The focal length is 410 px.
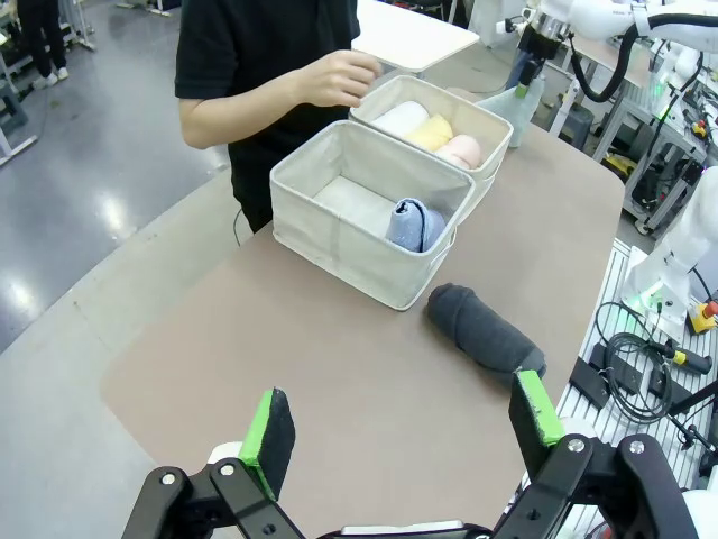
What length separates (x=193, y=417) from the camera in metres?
0.52

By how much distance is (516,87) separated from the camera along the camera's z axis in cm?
82.8

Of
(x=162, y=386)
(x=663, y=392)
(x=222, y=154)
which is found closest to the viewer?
(x=162, y=386)

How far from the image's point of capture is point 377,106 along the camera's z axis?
0.81 meters

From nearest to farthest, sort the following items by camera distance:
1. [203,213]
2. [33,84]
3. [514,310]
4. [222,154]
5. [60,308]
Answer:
[514,310] < [60,308] < [203,213] < [222,154] < [33,84]

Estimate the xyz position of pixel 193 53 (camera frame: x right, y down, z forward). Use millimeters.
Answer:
(-275, -369, 570)

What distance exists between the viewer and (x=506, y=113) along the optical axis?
0.88 metres

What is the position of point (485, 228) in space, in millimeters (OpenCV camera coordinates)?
(251, -92, 777)

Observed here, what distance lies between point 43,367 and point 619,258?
2.13 m

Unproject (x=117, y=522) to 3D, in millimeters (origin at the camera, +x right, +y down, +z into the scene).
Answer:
(-837, 858, 1044)

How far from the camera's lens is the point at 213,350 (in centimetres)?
57.9

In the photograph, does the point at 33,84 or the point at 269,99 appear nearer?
the point at 269,99

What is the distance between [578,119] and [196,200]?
230.7 centimetres

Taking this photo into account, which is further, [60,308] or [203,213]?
[203,213]

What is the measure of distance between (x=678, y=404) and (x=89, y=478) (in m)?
1.76

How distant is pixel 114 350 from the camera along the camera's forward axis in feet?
4.61

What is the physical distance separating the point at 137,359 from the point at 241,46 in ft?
1.78

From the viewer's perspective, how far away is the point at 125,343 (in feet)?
4.69

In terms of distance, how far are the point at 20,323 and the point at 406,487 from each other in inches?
73.70

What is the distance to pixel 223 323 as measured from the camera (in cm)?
60.7

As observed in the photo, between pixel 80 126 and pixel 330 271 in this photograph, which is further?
pixel 80 126

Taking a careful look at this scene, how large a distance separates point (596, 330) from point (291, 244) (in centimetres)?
71.8

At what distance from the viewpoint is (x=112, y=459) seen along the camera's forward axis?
3.825 feet
